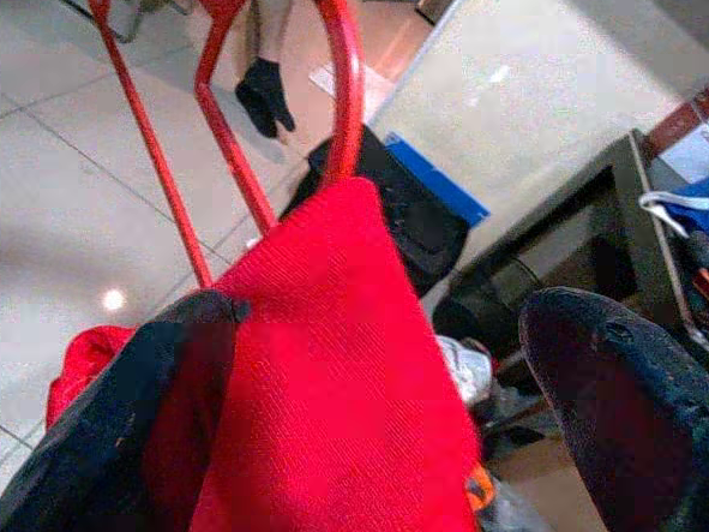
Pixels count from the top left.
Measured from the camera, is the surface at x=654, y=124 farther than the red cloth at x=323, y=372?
yes
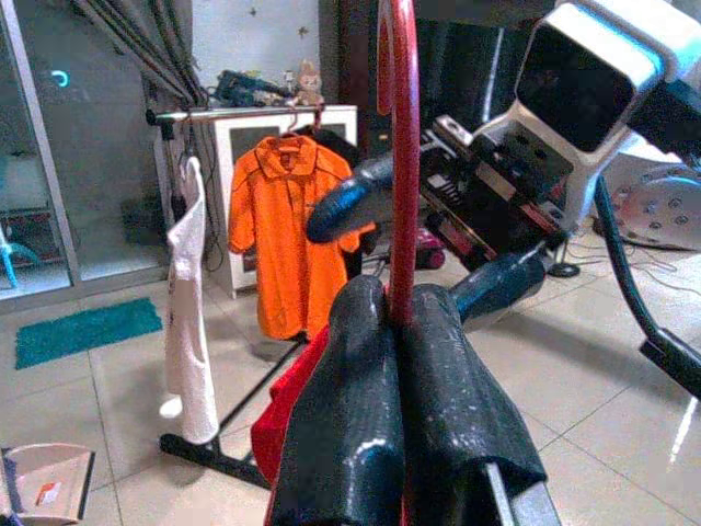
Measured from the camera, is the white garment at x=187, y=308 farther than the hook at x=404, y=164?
yes
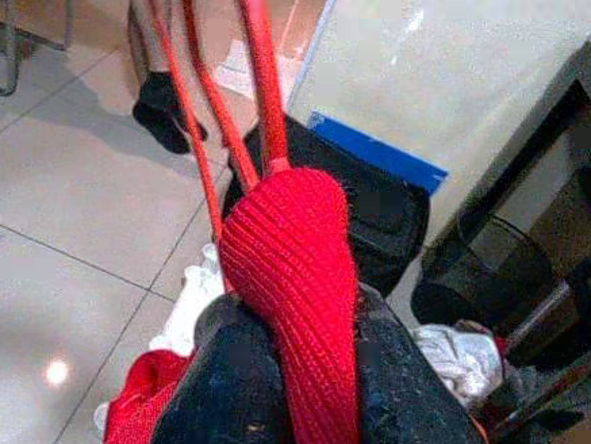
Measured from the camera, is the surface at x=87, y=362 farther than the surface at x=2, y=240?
no
